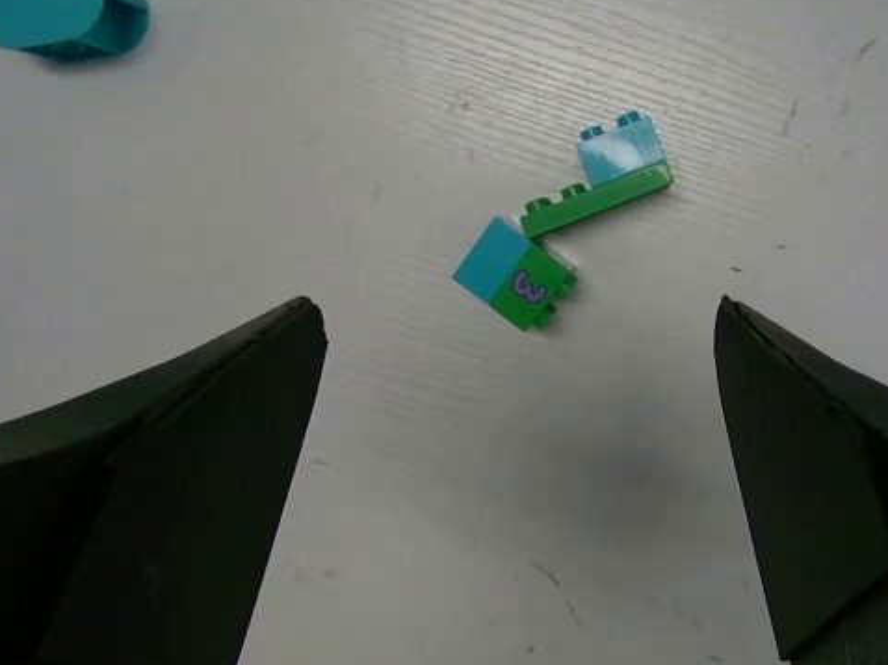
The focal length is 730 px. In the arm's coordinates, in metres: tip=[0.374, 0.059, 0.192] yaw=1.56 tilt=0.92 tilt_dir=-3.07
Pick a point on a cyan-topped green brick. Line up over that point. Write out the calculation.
Cyan-topped green brick: pixel (517, 277)
Where the gripper would land: (572, 286)
Error right in the image ~ -0.022 m
Error up in the image ~ 0.003 m
Image right, in the arm's axes = (cos(yaw), sin(yaw)) = (cos(1.56), sin(1.56)) = (0.011, 1.000)
Image up, in the arm's axes = (-sin(yaw), cos(yaw)) = (-1.000, 0.011)
Move = error right * image right + error up * image up = -0.022 * (0.011, 1.000) + 0.003 * (-1.000, 0.011) = (-0.003, -0.022) m
New position = tip + move = (0.374, 0.059) + (-0.003, -0.022) = (0.371, 0.037) m
Distance to move = sqrt((-0.003)**2 + (-0.022)**2) = 0.022 m
Lined up already (within 0.02 m)? 0.022 >= 0.02, so no
